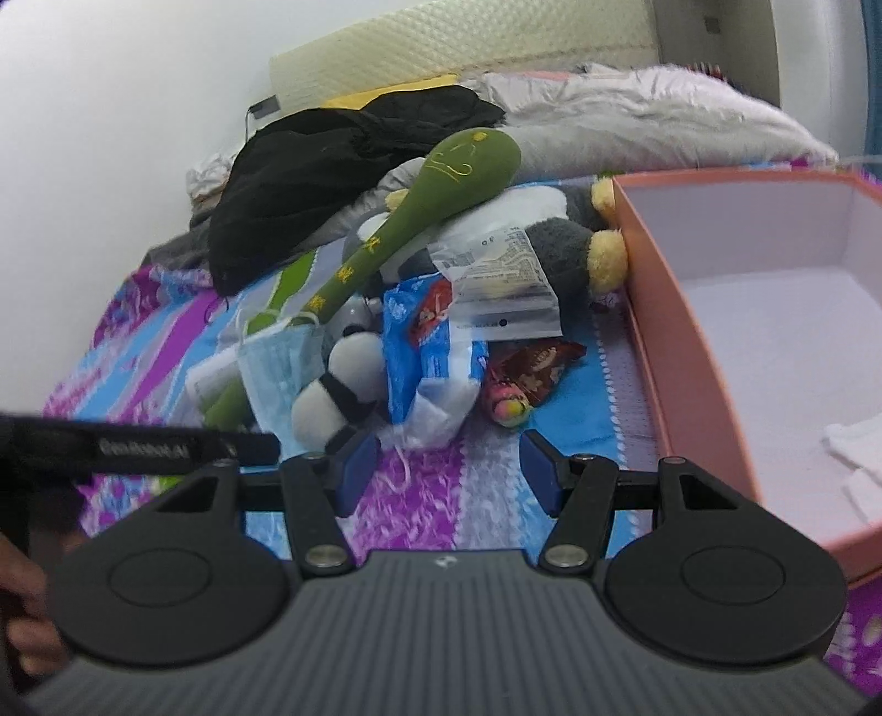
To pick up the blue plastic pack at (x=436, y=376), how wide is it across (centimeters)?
6.9 cm, roughly.
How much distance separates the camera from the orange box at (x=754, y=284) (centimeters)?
That's 33.4 cm.
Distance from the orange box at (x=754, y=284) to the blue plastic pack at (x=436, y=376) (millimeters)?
My estimate is 341 mm.
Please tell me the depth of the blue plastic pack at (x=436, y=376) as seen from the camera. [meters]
Roughly 0.268 m from the viewpoint.
